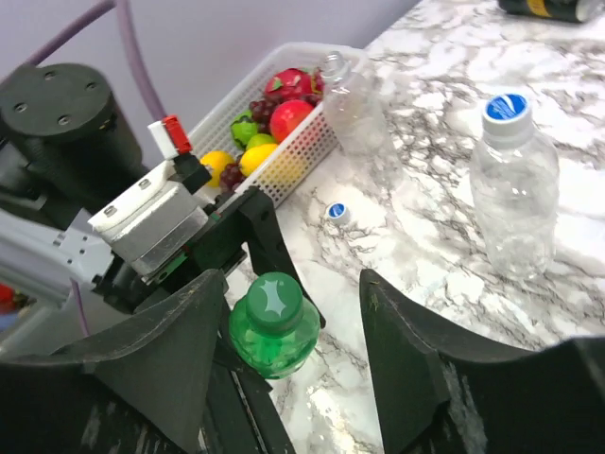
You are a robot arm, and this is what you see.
Estimate the distance between the camera and the surface at <346, 211>. Roughly is fine.
=> 54 centimetres.
Tell me how far into the scene the surface at <167, 410> sits, measured from the camera. Roughly is fine.
=> 9 centimetres.
Is the surface at <222, 374> less than 30 centimetres away from where the picture was taken?
=> No.
When you look at this photo, can you tell me which of the two, the surface at <403, 165> or the surface at <248, 355>, is positioned farther away from the camera that took it?
=> The surface at <403, 165>.
What is the Euclidean distance between the surface at <248, 355> and the surface at <403, 165>? Roughly is fine.
=> 41 centimetres.
